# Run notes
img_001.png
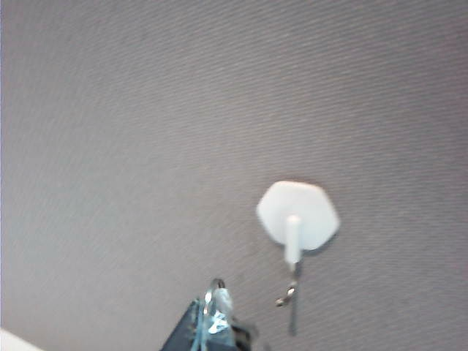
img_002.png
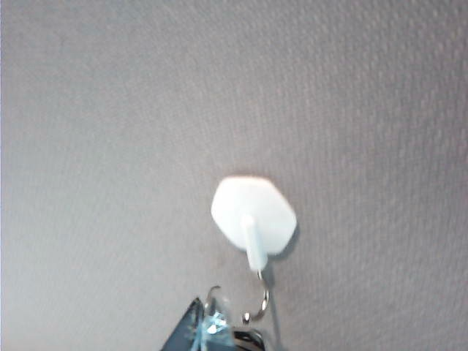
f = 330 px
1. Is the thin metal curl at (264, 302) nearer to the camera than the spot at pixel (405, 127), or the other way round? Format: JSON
{"answer": "spot at pixel (405, 127)"}
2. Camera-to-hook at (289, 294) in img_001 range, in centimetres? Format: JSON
{"answer_cm": 15.5}
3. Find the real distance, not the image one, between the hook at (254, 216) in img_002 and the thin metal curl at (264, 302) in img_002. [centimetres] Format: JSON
{"answer_cm": 4.3}
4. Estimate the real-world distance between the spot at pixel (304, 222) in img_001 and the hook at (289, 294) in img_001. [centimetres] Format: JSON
{"answer_cm": 4.6}
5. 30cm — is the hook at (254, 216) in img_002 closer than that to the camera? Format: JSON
{"answer": true}
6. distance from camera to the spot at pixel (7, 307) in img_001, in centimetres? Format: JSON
{"answer_cm": 30.1}
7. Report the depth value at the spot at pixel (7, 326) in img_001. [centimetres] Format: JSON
{"answer_cm": 32.9}
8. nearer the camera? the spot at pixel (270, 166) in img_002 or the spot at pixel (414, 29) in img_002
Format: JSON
{"answer": "spot at pixel (414, 29) in img_002"}
